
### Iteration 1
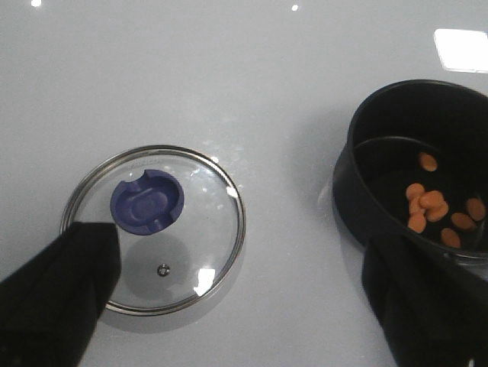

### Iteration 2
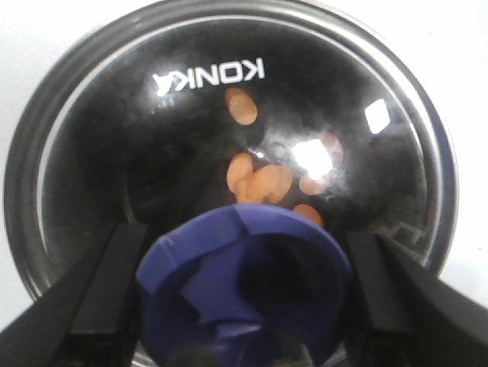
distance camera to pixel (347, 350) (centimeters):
9
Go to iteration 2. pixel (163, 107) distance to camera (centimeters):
23
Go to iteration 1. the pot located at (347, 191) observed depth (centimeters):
34
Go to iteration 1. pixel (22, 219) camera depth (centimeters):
36
